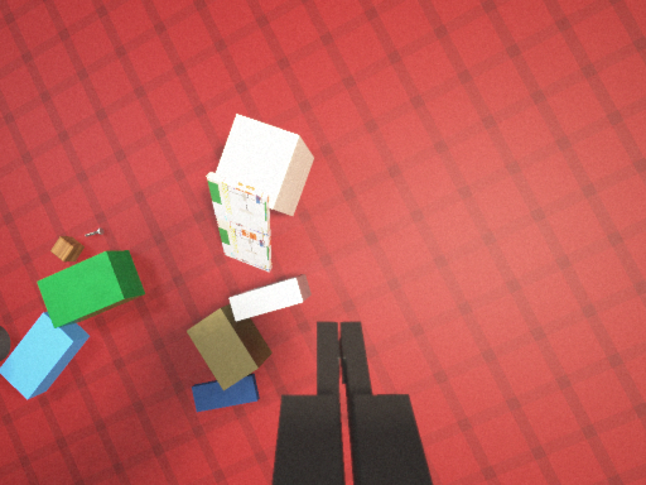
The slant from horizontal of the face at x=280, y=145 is 0°.
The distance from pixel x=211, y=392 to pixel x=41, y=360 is 18 cm.
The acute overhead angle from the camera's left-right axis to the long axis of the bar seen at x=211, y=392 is 13°.
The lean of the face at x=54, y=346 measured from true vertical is 90°.
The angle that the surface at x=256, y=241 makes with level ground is 56°.
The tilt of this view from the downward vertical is 7°.
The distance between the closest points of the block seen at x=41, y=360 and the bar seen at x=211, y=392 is 13 cm.
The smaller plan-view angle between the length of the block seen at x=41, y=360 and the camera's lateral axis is 50°.
